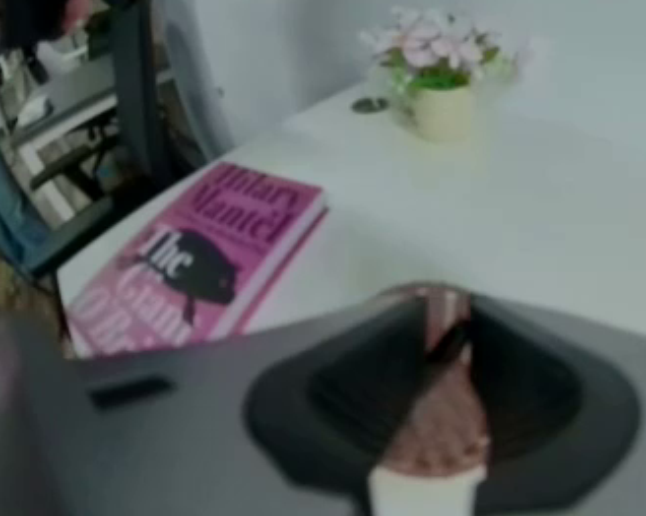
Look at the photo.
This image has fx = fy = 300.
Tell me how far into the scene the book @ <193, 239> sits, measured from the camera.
31.2 centimetres
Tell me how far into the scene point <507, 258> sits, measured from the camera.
24.4 centimetres
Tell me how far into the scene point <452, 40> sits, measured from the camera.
23.4 centimetres
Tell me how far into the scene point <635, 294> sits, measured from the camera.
17.7 centimetres
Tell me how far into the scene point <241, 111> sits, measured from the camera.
73.3 centimetres
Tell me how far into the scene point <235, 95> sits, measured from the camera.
69.9 centimetres
